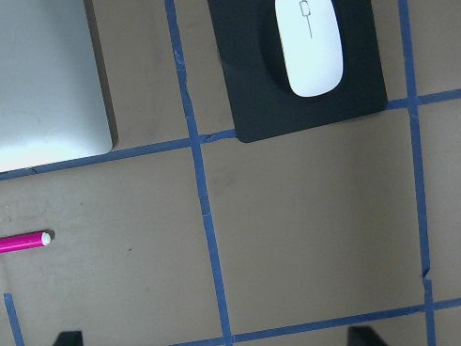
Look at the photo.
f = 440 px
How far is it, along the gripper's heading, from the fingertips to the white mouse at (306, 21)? Approximately 30.0 centimetres.
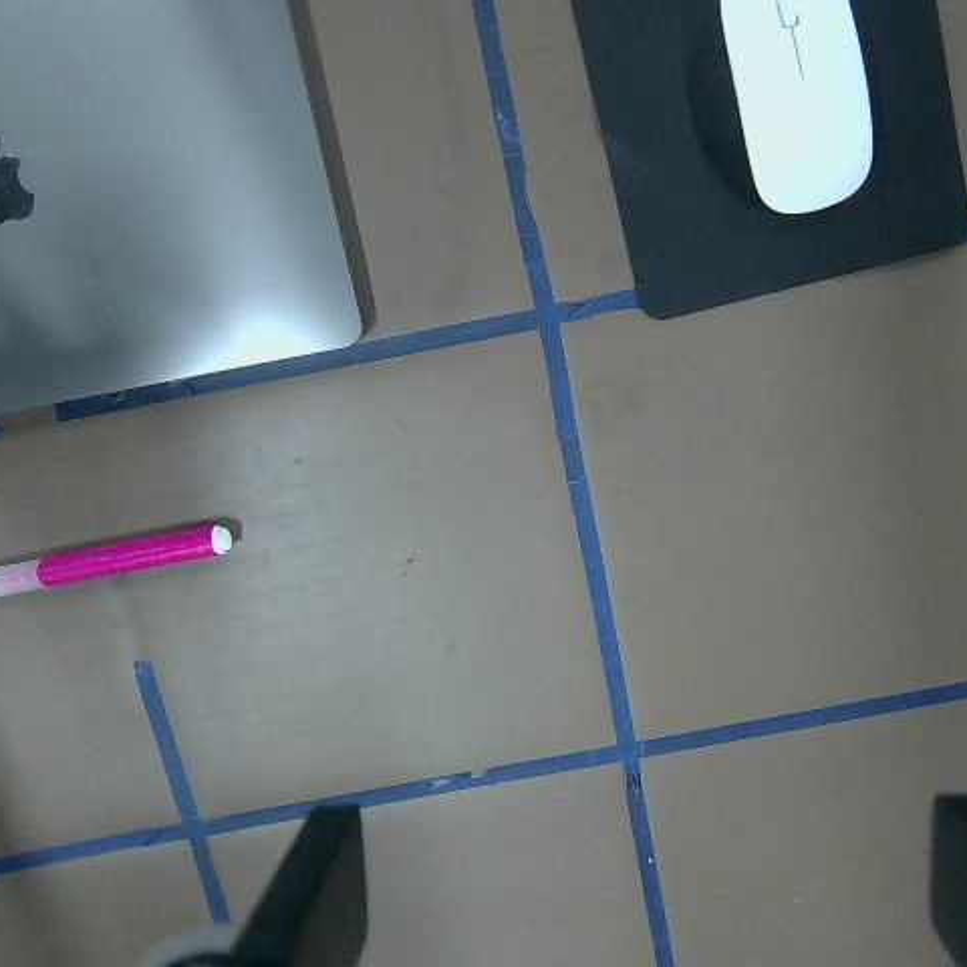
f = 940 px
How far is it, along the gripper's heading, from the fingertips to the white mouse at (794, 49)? Approximately 28.4 centimetres.
